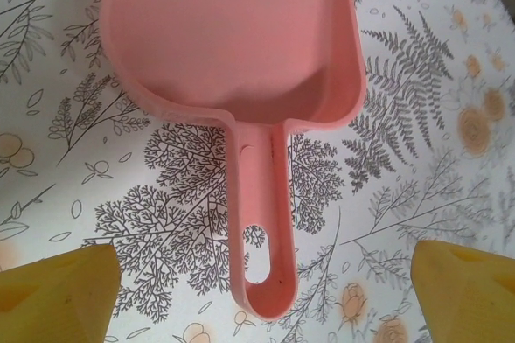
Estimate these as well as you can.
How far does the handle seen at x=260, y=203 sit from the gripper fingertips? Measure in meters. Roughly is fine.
The handle seen at x=260, y=203 is 0.06m away.

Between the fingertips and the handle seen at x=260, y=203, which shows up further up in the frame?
The handle seen at x=260, y=203 is further up in the frame.

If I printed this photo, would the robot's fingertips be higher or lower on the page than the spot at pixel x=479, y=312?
The robot's fingertips are higher in the photo.

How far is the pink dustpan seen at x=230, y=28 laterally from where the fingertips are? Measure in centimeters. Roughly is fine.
I'd say 2cm left.

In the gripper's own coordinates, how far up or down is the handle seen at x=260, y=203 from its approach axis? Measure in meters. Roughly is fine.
It's 0.02m down in the gripper's frame.

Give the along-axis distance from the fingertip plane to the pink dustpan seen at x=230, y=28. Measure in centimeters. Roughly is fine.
Something like 13cm.

